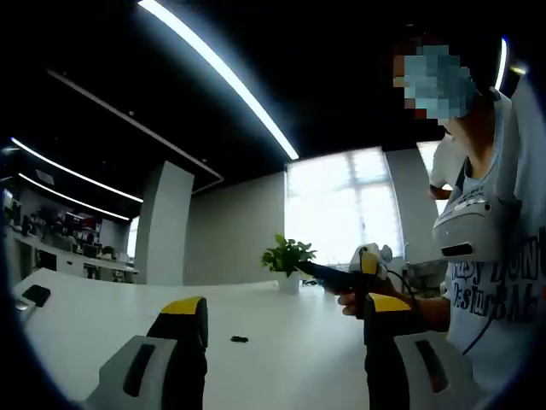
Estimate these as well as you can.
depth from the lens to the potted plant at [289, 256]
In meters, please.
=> roughly 1.083 m
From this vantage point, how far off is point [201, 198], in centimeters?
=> roughly 368.1 cm
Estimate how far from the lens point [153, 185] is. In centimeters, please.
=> roughly 265.4 cm
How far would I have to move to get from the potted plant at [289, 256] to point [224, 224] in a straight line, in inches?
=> roughly 92.3 in
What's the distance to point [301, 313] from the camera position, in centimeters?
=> roughly 50.0 cm
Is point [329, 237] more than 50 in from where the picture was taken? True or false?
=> true
